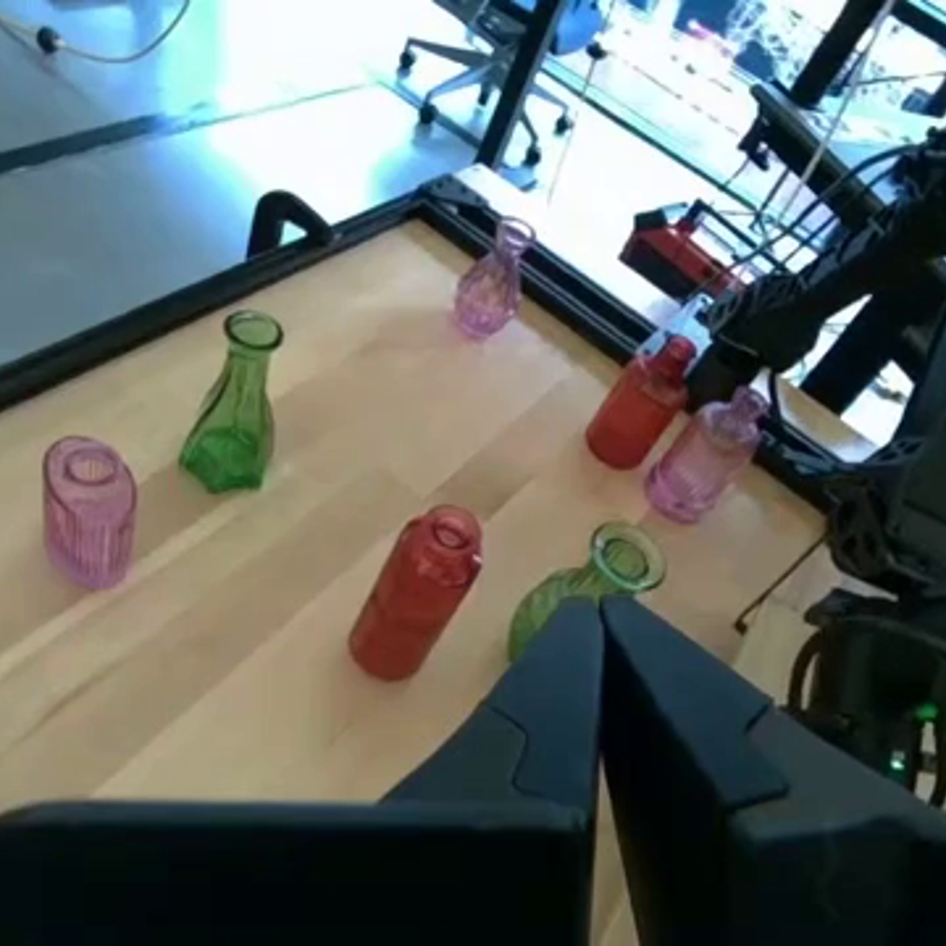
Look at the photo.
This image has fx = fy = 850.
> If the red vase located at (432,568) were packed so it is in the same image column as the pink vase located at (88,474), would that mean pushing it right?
No.
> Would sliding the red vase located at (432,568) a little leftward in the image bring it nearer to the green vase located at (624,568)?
No.
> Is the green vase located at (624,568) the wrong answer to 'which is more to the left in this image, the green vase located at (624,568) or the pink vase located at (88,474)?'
Yes.
